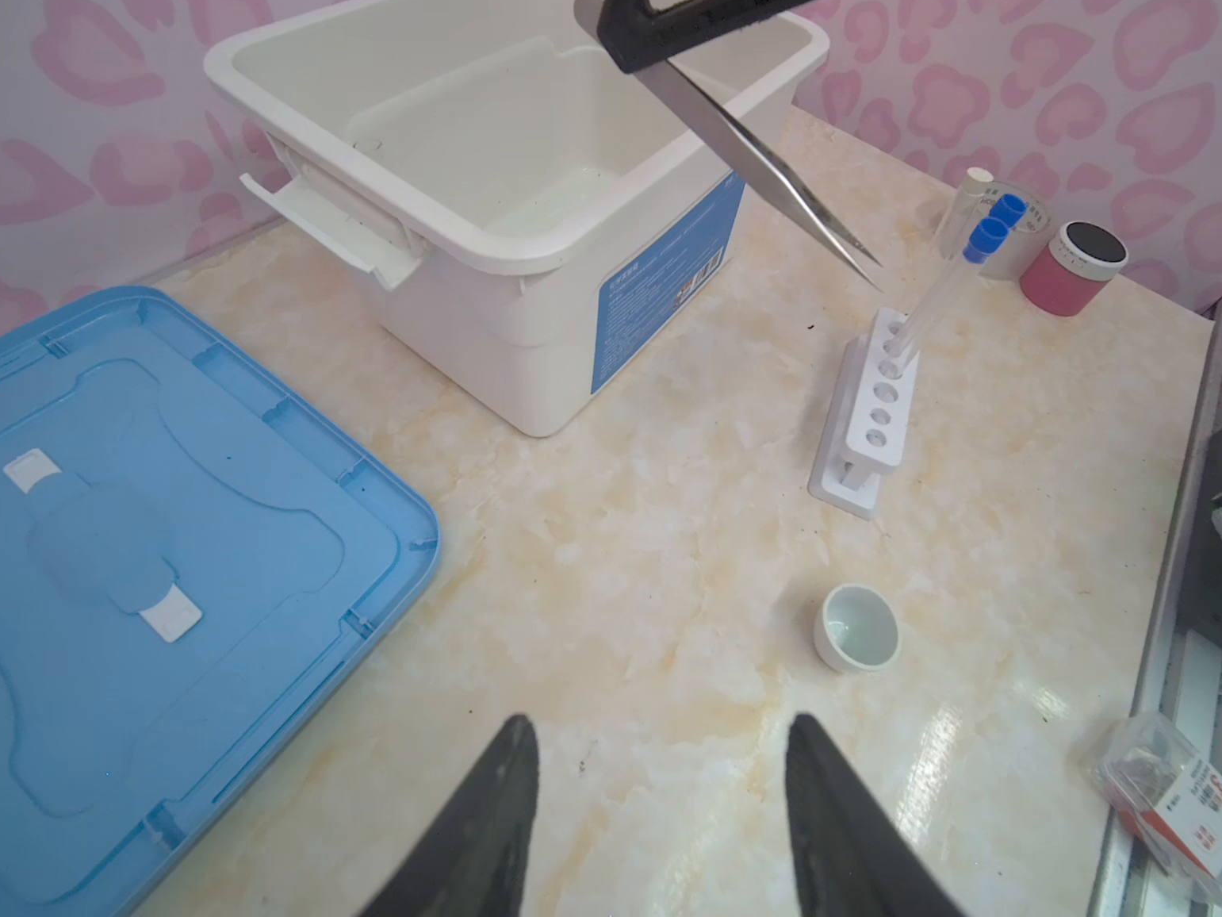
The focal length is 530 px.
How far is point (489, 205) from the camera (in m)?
0.472
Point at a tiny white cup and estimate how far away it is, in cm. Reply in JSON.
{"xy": [854, 624], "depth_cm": 32.2}
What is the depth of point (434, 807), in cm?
26.0
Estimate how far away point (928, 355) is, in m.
0.466
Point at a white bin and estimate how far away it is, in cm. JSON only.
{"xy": [499, 178], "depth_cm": 46.7}
